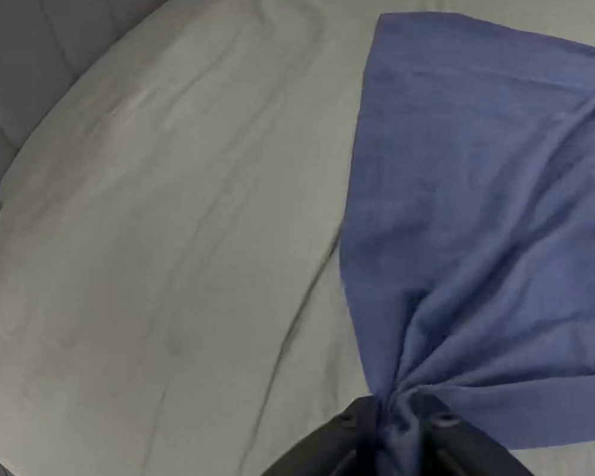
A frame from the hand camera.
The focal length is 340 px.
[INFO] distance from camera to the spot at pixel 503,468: 5.2 cm
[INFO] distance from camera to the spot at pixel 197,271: 20.9 cm
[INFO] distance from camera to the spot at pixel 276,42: 36.1 cm
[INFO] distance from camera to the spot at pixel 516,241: 16.9 cm
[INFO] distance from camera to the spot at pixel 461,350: 14.4 cm
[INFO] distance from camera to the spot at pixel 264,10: 44.1 cm
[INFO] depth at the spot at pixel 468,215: 18.9 cm
